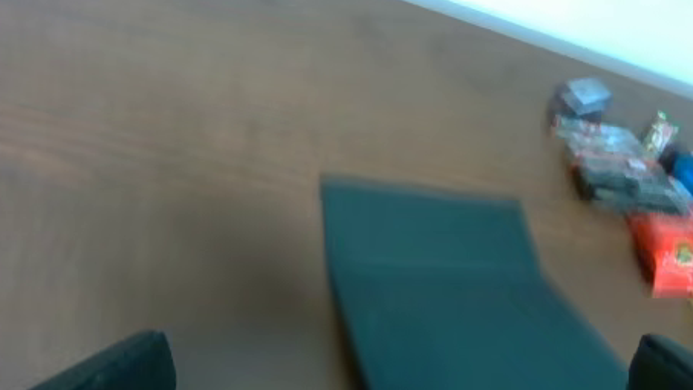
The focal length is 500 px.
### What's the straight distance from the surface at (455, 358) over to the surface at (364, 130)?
about 20.8 cm

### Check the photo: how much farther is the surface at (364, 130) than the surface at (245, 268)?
about 11.0 cm

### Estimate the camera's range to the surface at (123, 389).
about 8.5 cm

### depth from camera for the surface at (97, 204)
about 32.5 cm

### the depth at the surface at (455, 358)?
about 34.9 cm

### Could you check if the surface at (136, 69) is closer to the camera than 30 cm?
no

